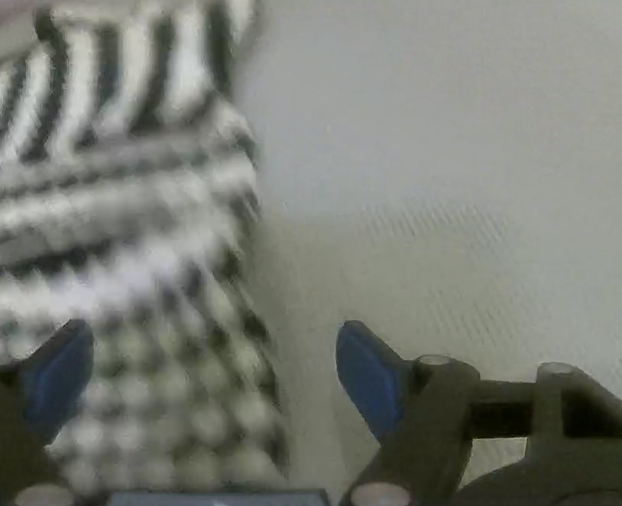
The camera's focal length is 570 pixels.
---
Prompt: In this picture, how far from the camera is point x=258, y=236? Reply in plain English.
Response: The camera is separated from point x=258, y=236 by 245 mm.

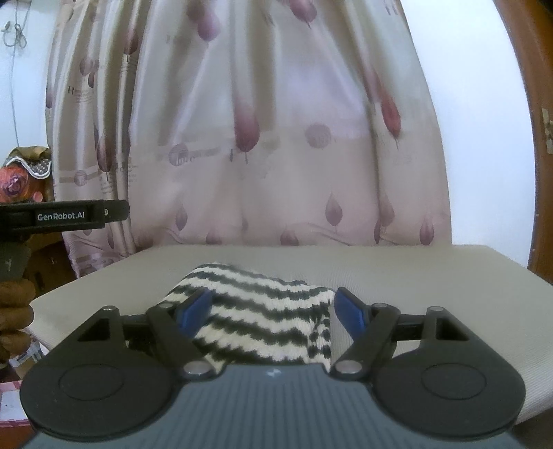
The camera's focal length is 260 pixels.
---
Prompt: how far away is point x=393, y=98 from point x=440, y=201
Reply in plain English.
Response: Straight-line distance, point x=440, y=201 to point x=393, y=98: 326 mm.

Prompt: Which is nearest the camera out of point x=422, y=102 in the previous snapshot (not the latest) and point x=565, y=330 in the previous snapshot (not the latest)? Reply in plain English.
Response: Between point x=422, y=102 in the previous snapshot (not the latest) and point x=565, y=330 in the previous snapshot (not the latest), the lens is nearest to point x=565, y=330 in the previous snapshot (not the latest).

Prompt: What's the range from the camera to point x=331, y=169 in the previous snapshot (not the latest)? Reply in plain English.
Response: Point x=331, y=169 in the previous snapshot (not the latest) has a depth from the camera of 268 mm.

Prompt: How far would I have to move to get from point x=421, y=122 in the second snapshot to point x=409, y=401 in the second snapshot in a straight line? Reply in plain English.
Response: The direct distance between point x=421, y=122 in the second snapshot and point x=409, y=401 in the second snapshot works out to 760 mm.

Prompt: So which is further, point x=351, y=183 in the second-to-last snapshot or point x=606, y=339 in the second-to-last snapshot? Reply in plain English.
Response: Of point x=351, y=183 in the second-to-last snapshot and point x=606, y=339 in the second-to-last snapshot, the camera is farther from point x=351, y=183 in the second-to-last snapshot.

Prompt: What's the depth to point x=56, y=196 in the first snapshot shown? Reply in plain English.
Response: Seen from the camera, point x=56, y=196 in the first snapshot shown lies at a depth of 279 mm.

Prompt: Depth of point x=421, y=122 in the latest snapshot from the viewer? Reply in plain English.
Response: The depth at point x=421, y=122 in the latest snapshot is 601 mm.

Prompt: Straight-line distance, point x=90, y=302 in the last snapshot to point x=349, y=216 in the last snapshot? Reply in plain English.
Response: Point x=90, y=302 in the last snapshot and point x=349, y=216 in the last snapshot sit about 720 mm from each other.

